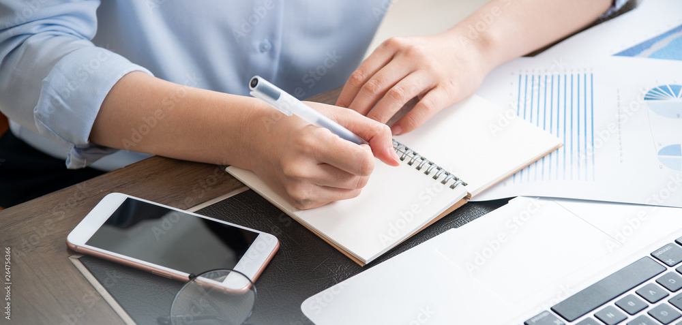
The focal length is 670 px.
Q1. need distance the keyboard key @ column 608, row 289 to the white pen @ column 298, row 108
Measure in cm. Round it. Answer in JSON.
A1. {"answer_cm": 25}

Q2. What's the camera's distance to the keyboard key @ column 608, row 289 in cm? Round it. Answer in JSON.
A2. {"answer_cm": 45}

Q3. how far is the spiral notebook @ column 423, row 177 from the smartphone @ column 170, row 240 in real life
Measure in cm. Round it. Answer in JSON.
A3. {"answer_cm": 20}

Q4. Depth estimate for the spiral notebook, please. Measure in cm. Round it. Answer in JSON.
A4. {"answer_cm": 55}

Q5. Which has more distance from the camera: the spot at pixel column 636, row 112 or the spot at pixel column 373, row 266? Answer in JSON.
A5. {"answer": "spot at pixel column 636, row 112"}

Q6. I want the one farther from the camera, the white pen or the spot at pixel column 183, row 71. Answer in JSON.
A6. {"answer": "spot at pixel column 183, row 71"}

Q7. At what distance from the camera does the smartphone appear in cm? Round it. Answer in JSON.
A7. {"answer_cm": 49}

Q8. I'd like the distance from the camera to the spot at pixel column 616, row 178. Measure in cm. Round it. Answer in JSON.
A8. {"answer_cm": 54}

